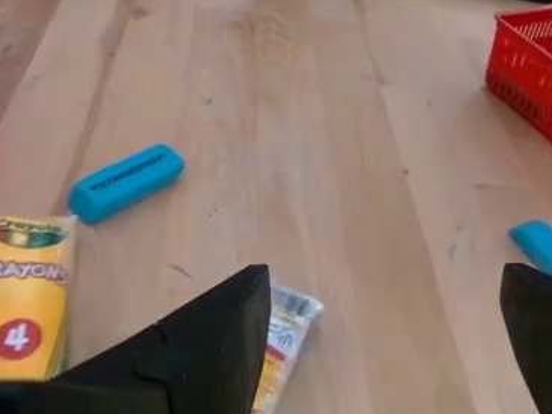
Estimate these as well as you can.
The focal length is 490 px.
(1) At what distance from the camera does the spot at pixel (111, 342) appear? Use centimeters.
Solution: 21.3 centimeters.
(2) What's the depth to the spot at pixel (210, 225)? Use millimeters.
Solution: 259 millimeters.
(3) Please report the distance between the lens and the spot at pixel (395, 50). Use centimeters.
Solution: 40.8 centimeters.
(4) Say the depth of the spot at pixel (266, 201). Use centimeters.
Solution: 27.5 centimeters.
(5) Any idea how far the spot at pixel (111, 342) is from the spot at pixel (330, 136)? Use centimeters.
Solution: 18.0 centimeters.
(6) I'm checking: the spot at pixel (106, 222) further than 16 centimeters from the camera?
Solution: Yes.
